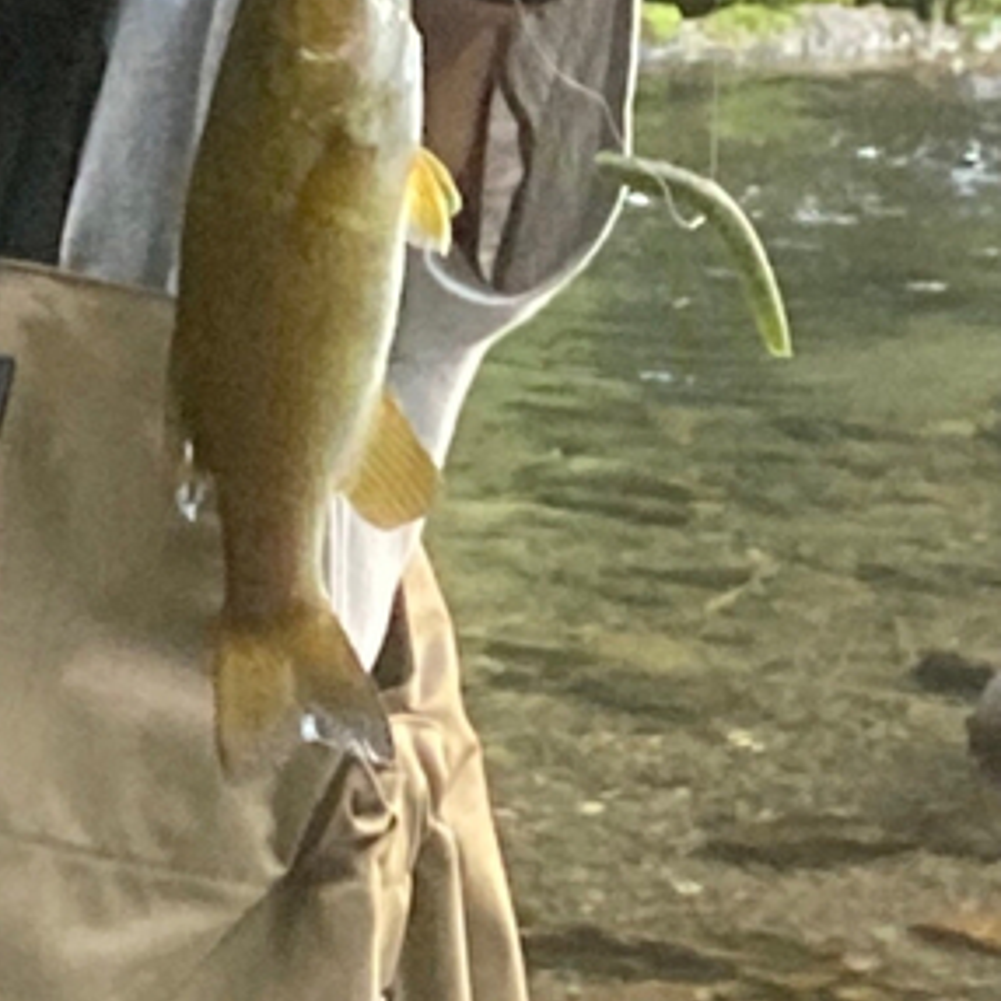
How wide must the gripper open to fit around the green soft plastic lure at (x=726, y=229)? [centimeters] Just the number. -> 0.9
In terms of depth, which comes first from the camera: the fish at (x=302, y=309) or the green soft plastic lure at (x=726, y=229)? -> fish
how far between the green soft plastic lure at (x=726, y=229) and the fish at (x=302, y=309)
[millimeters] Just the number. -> 246
